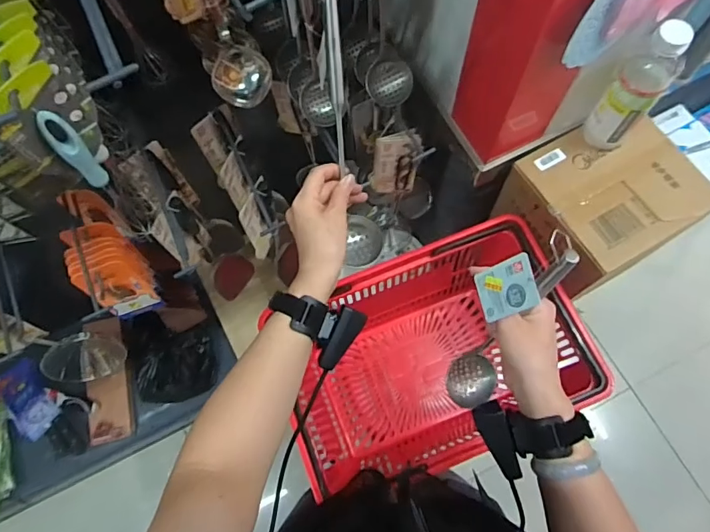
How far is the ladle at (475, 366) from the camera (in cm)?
49.9
